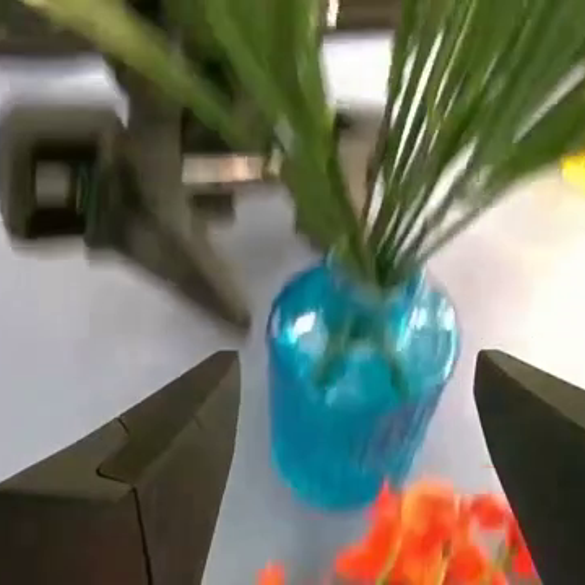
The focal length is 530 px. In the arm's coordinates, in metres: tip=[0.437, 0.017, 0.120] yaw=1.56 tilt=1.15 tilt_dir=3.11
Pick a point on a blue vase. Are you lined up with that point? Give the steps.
Blue vase: at (364, 343)
Going straight down, the gripper lands at: (340, 562)
Gap right in the picture ≈ 0.003 m
Gap up in the picture ≈ 0.030 m
Picture right, in the arm's axes = (cos(yaw), sin(yaw)) = (cos(1.56), sin(1.56)) = (0.011, 1.000)
Picture up, in the arm's axes = (-sin(yaw), cos(yaw)) = (-1.000, 0.011)
Move = gap right × picture right + gap up × picture up = 0.003 × (0.011, 1.000) + 0.030 × (-1.000, 0.011) = (-0.030, 0.003) m
Target = tip + move = (0.437, 0.017) + (-0.030, 0.003) = (0.407, 0.020) m
Length of the move = √((-0.030)² + 0.003²) = 0.030 m
Lined up (within 0.02 m)? 0.030 ≥ 0.02, so no
